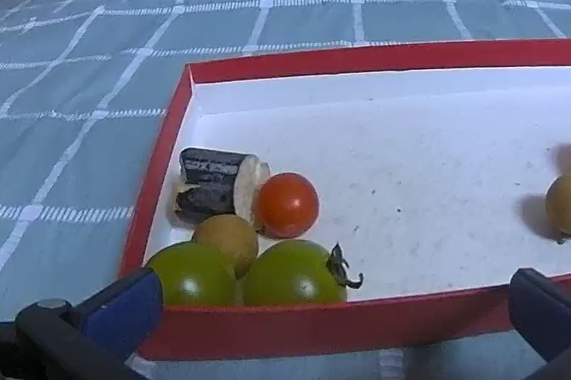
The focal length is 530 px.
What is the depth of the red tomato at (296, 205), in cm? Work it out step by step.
Physical span ≈ 2.6 cm
Opposite edges: (257, 205), (318, 205)
Apparent span = 318 - 257 = 61 px
Depth = focal length · physical span / apparent span = 530 · 2.6 / 61 = 22.6 cm
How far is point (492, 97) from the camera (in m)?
0.325
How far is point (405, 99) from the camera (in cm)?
32.5
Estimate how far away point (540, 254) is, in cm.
21.2
